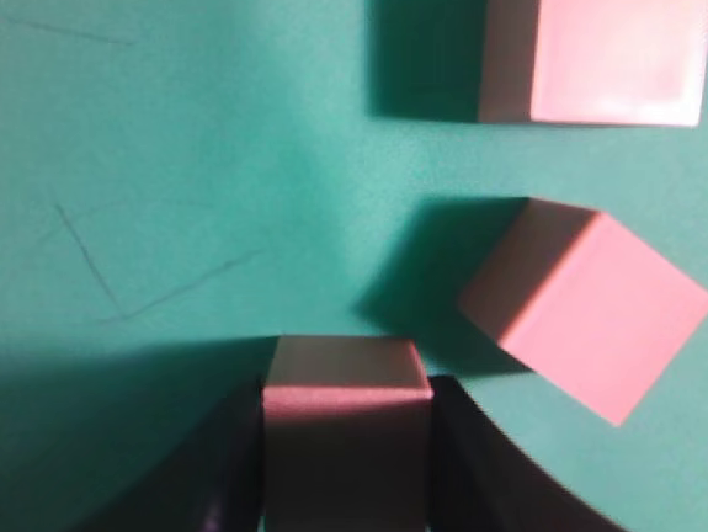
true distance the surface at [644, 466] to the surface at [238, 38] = 13.6 cm.
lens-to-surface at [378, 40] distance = 12.3 cm.
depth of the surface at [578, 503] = 7.8 cm.
